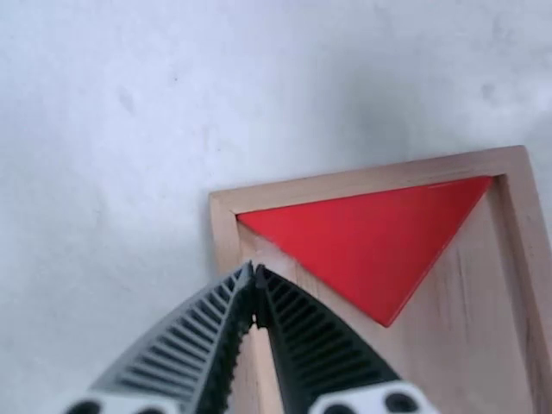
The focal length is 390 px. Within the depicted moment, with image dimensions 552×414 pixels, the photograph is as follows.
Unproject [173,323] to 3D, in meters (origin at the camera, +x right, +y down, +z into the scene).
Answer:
(-0.025, 0.028, 0.097)

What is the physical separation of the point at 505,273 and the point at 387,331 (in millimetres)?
50

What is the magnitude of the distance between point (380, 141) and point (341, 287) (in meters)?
0.060

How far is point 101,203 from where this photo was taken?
0.158 metres

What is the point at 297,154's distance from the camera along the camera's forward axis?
15.8 cm

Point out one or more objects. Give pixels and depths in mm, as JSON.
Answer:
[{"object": "red triangle", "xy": [372, 237], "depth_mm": 146}]

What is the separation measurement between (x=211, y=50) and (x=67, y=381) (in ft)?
0.473

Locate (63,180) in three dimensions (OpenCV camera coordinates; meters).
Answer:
(-0.087, -0.011, 0.160)

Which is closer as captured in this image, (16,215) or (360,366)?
(360,366)

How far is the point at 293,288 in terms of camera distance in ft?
0.367

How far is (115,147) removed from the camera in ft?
0.528

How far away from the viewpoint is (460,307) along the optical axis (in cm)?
14.8

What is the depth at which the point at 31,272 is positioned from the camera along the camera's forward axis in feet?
0.512

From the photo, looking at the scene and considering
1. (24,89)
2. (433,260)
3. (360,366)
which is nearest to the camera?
(360,366)

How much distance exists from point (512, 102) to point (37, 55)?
199mm

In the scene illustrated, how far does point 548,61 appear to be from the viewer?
0.159 metres

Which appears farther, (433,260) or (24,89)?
(24,89)

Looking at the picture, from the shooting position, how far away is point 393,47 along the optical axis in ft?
0.532
